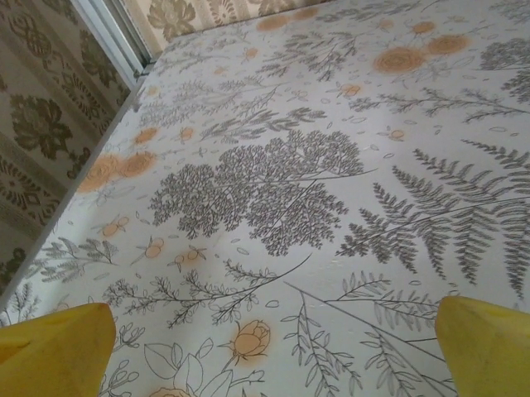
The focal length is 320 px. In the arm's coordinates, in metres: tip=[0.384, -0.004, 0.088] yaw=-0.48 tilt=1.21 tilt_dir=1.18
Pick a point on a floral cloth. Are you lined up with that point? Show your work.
Floral cloth: at (311, 174)
Going straight down, the gripper lands at: (312, 376)
Error right in the image ≈ 0.013 m
Error up in the image ≈ 0.122 m
Image right, in the arm's axes = (cos(yaw), sin(yaw)) = (cos(-0.48), sin(-0.48)) = (0.887, -0.462)
Image up, in the arm's axes = (-sin(yaw), cos(yaw)) = (0.462, 0.887)
Move = error right × image right + error up × image up = 0.013 × (0.887, -0.462) + 0.122 × (0.462, 0.887) = (0.068, 0.102) m
Goal = tip + move = (0.384, -0.004) + (0.068, 0.102) = (0.452, 0.098) m
Distance to move = √(0.068² + 0.102²) = 0.123 m
Lined up (within 0.02 m)? 0.123 ≥ 0.02, so no
